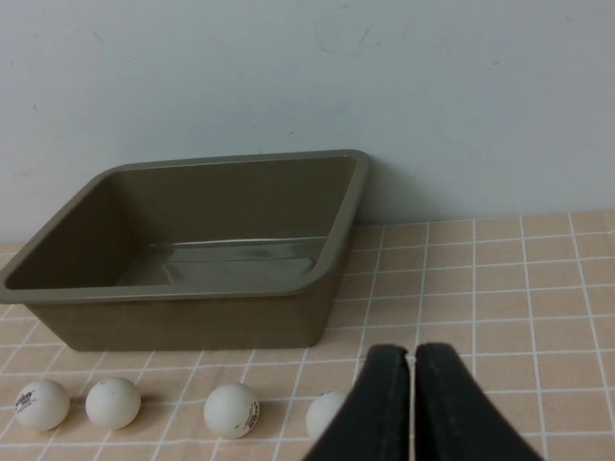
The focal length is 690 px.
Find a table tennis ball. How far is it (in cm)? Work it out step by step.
Location: (230, 414)
Opposite edges: (204, 411), (259, 411)
Span in the image = 259 − 204 = 55 px
Real span ≈ 3.9 cm
Depth = focal length × real span ÷ span in the image = 690 × 3.9 ÷ 55 = 48.9 cm
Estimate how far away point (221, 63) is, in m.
0.675
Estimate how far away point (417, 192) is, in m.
0.722
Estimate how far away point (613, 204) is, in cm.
69.5
